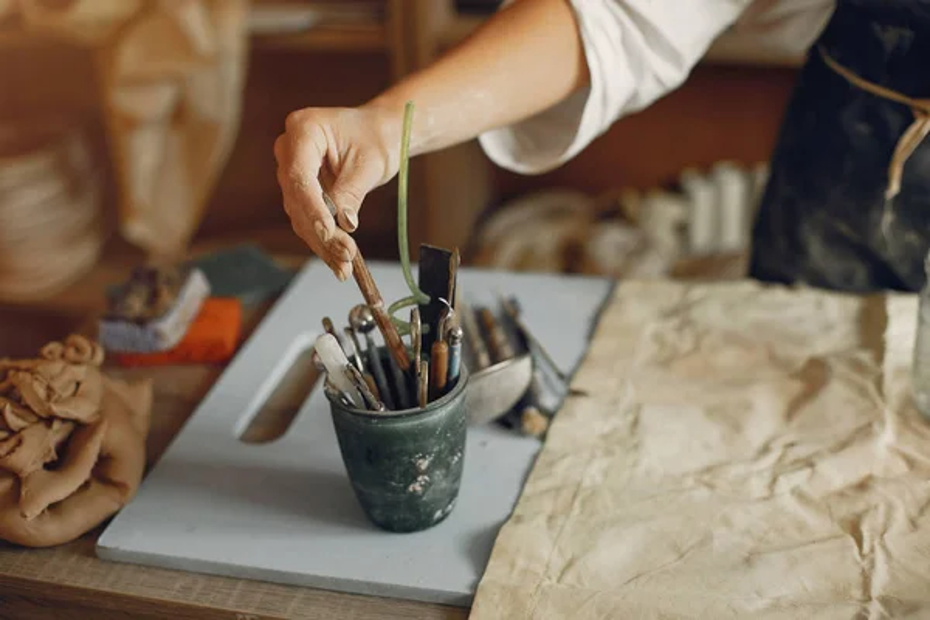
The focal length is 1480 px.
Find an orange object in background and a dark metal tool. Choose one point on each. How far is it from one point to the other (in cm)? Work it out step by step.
Orange object in background: pixel (199, 338), depth ≈ 129.1 cm
Dark metal tool: pixel (375, 365), depth ≈ 105.3 cm
Gap across the image ≈ 16.9 cm
Depth gap = 129.1 − 105.3 = 23.8 cm
Straight-line distance = √(gap across the image² + depth gap²) = √(16.9² + 23.8²) = 29.2 cm
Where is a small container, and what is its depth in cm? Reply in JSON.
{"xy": [405, 459], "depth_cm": 102.4}
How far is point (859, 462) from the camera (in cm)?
108.9
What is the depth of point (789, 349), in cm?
123.1
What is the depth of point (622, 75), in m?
1.192
